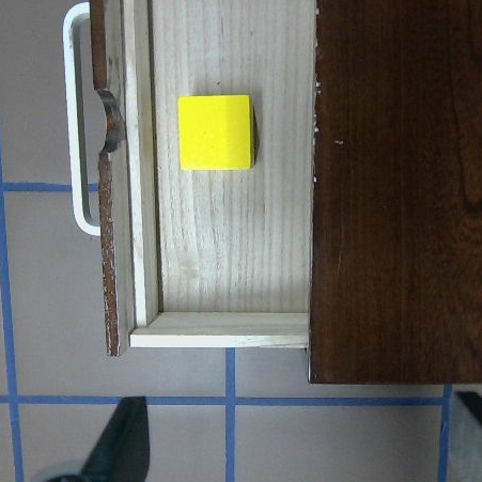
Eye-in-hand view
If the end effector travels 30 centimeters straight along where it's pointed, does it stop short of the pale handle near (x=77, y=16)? No.
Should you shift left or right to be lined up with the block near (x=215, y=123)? Left.
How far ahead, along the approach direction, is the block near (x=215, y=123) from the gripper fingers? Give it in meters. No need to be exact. 0.19 meters.
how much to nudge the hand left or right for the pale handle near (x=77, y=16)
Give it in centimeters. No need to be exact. 14 centimeters to the left.
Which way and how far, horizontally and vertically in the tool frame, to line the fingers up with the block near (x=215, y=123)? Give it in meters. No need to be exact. 0.04 meters to the left, then 0.11 meters up.
